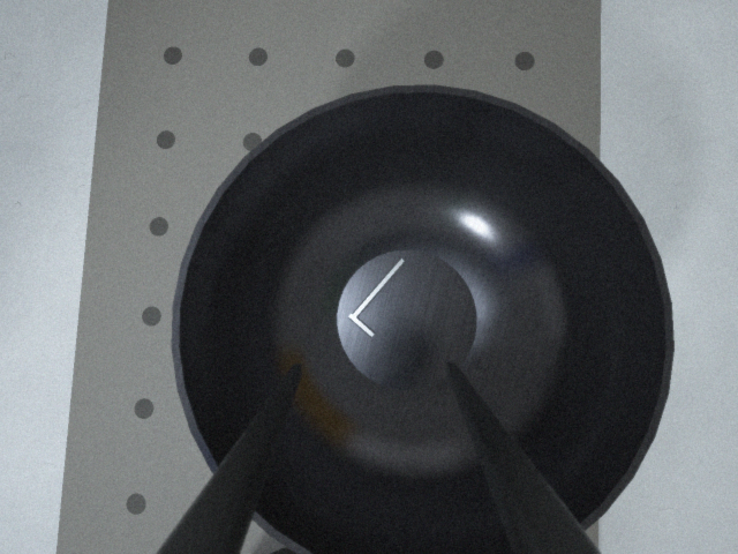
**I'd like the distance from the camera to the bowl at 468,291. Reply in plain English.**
211 mm from the camera.

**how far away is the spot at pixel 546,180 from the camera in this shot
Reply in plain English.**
That's 171 mm.

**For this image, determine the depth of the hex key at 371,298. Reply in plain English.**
I'd say 209 mm.

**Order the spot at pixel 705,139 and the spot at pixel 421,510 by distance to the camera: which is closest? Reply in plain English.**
The spot at pixel 421,510 is the nearer one.

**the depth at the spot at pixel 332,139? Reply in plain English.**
It's roughly 171 mm from the lens.

